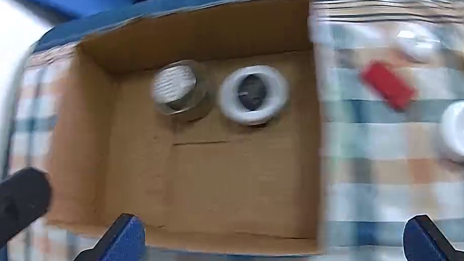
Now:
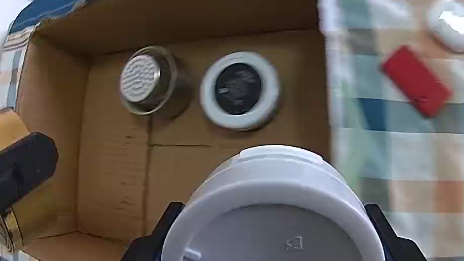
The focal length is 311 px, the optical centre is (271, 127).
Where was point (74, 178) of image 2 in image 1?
[100, 176]
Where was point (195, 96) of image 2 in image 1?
[215, 100]
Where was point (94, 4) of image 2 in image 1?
[137, 23]
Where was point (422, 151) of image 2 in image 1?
[397, 136]
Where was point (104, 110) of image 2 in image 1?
[132, 117]
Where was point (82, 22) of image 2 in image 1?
[124, 39]
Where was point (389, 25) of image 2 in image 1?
[365, 45]
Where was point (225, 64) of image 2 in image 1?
[240, 75]
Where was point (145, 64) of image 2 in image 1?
[178, 73]
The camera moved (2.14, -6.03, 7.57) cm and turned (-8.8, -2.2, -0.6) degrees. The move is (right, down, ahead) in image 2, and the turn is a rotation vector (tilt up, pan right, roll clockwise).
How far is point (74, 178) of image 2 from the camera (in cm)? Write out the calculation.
In image 1: (100, 176)
Lens distortion: too large to triangulate
Estimated depth: about 33.8 cm
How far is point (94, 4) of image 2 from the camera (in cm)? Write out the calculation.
In image 1: (137, 23)
Lens distortion: too large to triangulate
Estimated depth: about 23.9 cm
